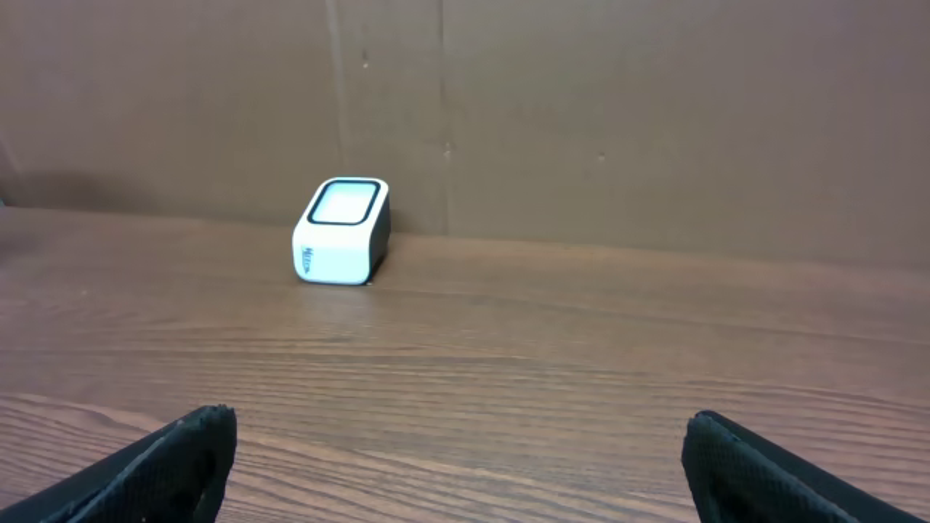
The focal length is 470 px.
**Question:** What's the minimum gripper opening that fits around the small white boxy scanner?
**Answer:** Maybe 11.1 centimeters.

